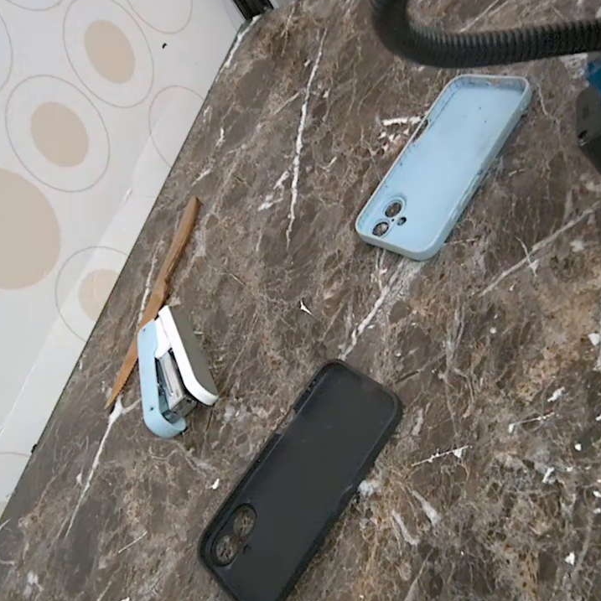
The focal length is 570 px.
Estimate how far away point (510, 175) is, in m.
0.382
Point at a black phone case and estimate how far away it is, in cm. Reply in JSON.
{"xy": [293, 489], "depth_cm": 35.3}
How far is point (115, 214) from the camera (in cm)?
62.4
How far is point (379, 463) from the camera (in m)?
0.335
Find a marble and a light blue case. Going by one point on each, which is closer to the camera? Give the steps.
Marble: at (567, 541), depth ≈ 26.6 cm
Light blue case: at (422, 195), depth ≈ 41.0 cm
Depths: 26.6 < 41.0
Answer: marble
